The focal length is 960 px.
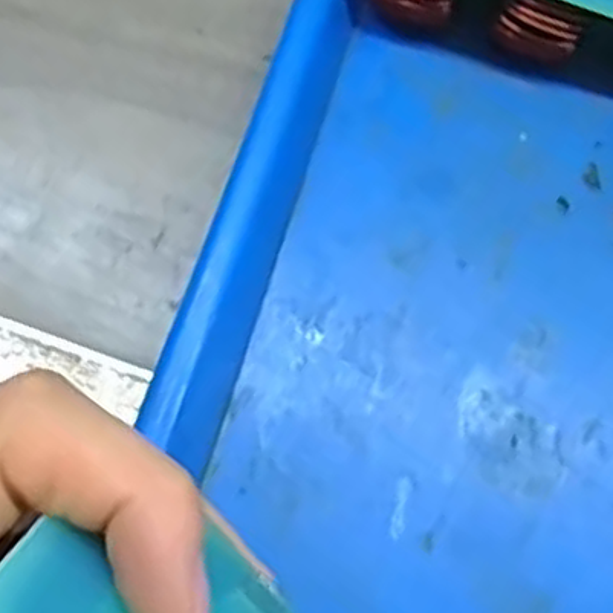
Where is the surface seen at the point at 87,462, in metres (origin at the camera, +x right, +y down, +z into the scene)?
(-0.028, 0.020, 0.127)

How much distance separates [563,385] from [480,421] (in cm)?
2.8

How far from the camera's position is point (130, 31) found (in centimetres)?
34.1

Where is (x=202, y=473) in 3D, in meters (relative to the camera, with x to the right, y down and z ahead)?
(-0.031, 0.049, 0.297)

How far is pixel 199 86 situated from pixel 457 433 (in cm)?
14.7

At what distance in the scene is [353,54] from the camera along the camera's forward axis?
0.336 m

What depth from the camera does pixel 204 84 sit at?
1.102 ft

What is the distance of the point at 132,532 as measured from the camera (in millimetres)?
126

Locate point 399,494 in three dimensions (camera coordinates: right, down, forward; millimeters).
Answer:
(27, 54, 295)

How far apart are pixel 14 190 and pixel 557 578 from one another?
20.9cm

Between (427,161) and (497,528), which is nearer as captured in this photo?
(497,528)

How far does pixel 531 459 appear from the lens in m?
0.298

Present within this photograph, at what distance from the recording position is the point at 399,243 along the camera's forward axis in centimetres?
31.9

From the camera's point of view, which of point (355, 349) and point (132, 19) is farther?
point (132, 19)

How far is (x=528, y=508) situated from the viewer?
0.294m

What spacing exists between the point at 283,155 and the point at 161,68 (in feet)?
0.210

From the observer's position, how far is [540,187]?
324 millimetres

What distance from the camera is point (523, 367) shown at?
1.002 feet

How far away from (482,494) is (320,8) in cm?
16.2

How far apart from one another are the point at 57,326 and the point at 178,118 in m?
0.083
